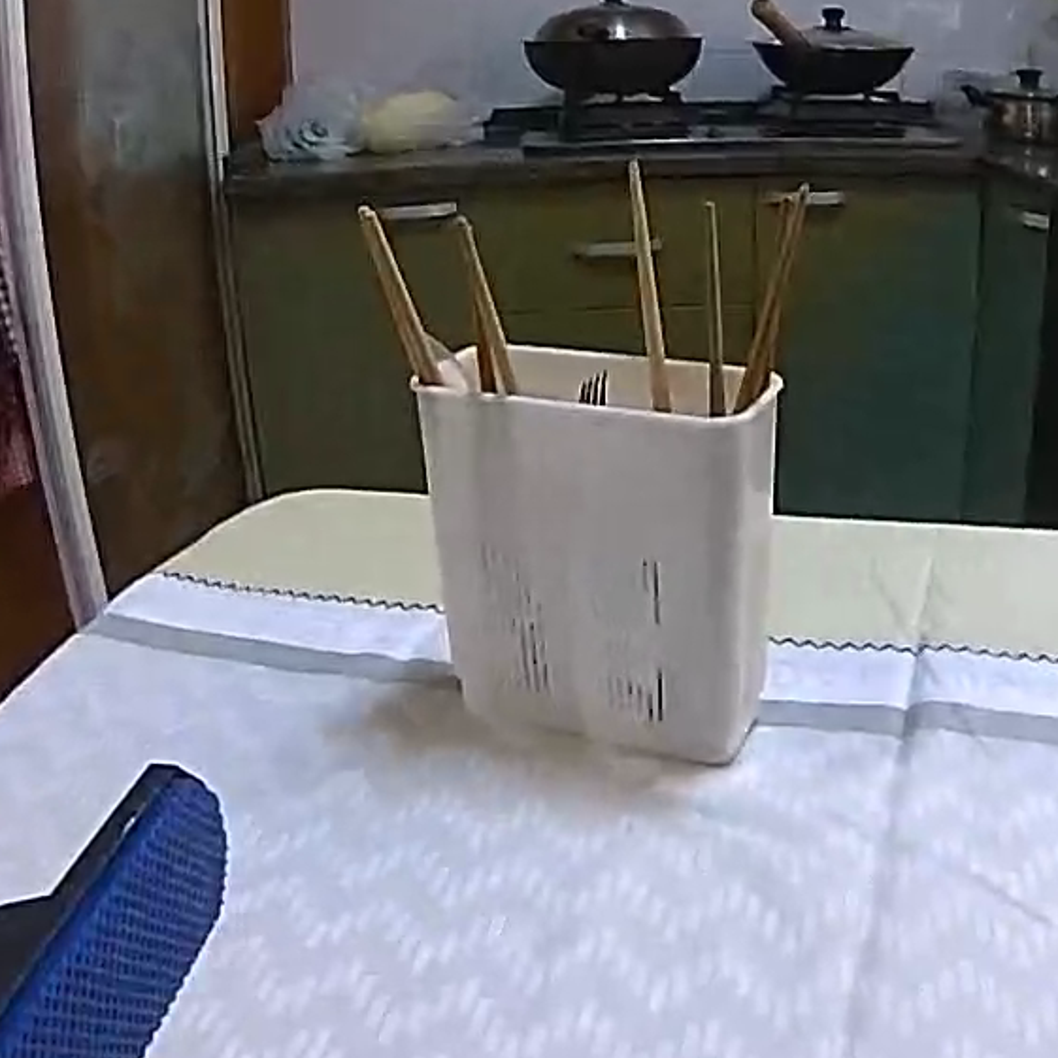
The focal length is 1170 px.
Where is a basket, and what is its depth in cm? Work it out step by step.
Pixel: (602, 538)
Edge pixels: (439, 545), (768, 564)
Span in pixels = √((768 − 439)² + (564 − 545)²) = 330 px
Actual span ≈ 14.0 cm
Depth = focal length × actual span / span in pixels = 1170 × 14.0 / 330 = 49.6 cm
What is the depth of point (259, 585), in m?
0.634
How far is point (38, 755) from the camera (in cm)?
47.1
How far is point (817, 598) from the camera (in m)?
0.618
